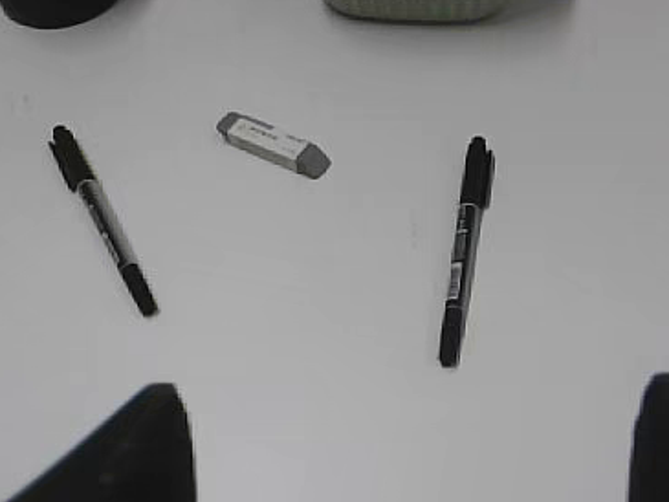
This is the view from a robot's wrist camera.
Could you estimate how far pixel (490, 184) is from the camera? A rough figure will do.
460 millimetres
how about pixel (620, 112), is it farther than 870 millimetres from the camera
no
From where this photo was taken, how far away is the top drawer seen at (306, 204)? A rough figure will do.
I can't tell, because I don't see any top drawer.
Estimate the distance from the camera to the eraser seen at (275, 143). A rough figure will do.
481 millimetres
